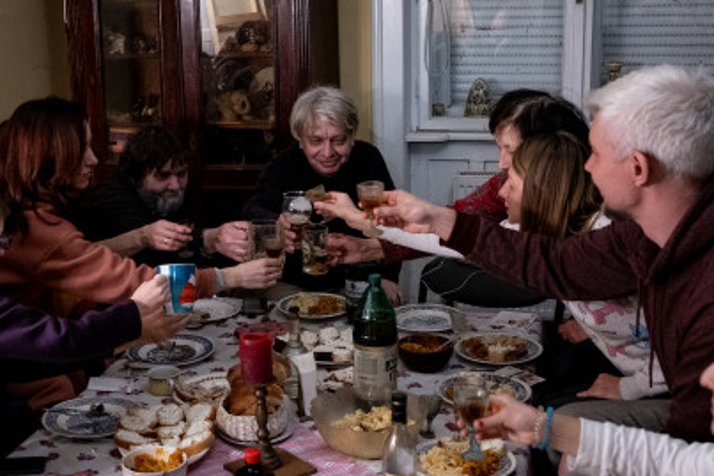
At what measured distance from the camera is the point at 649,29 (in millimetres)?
5193

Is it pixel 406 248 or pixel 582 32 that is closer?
pixel 406 248

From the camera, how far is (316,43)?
4.83 metres

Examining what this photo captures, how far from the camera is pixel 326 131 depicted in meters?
4.03

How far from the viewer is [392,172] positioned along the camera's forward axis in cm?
529

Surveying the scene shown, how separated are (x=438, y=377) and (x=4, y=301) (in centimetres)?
113

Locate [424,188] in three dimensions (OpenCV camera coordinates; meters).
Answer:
(0.34, -0.25, 5.38)

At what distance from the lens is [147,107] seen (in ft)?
16.3

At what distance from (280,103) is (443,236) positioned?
1921 mm

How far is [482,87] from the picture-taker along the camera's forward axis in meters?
5.30

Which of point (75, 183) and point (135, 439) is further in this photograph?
point (75, 183)

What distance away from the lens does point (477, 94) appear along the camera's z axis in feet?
17.4

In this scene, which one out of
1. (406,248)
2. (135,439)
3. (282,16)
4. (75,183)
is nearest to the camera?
(135,439)

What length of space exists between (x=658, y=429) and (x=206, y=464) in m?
1.10

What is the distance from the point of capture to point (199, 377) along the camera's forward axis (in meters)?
2.71

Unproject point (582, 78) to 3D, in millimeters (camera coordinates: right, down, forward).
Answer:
(1083, -769, 5165)

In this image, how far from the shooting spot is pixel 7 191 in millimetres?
3050

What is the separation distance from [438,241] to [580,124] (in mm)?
669

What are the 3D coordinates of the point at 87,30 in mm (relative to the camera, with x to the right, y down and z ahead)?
(-1266, -974, 4852)

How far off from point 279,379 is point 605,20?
3323mm

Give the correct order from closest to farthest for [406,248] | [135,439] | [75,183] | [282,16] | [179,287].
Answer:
[135,439] → [179,287] → [75,183] → [406,248] → [282,16]

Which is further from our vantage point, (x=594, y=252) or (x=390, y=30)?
(x=390, y=30)

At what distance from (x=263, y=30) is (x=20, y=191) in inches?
78.4
